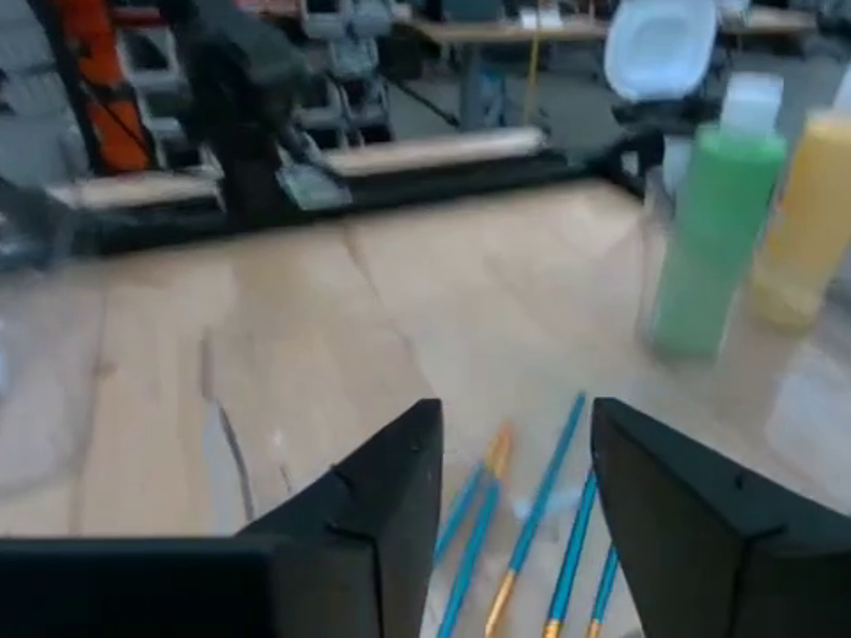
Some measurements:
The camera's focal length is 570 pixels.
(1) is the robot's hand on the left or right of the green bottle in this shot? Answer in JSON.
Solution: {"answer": "left"}
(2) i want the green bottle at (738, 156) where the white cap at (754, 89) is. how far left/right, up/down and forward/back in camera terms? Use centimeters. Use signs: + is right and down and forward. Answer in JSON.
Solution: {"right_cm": 0.7, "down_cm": -3.4, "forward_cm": -0.4}
